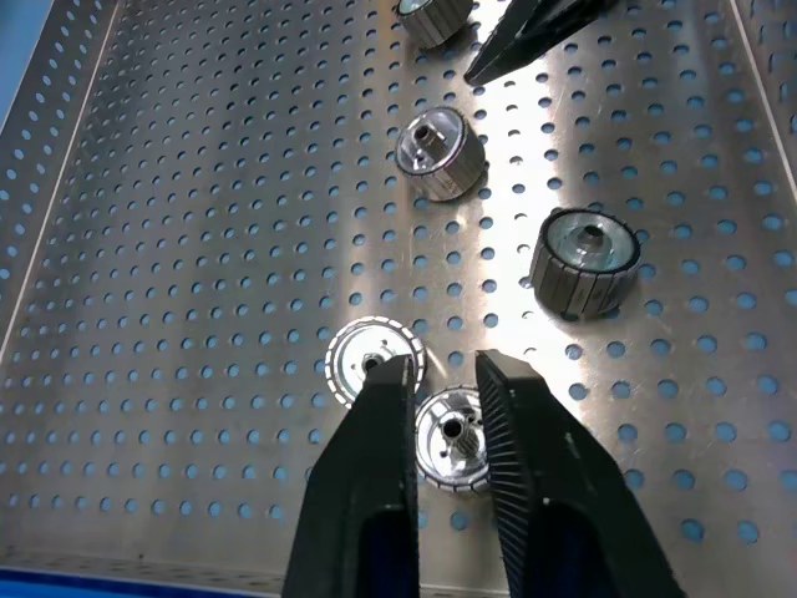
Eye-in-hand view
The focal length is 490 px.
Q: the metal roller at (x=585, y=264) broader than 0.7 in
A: yes
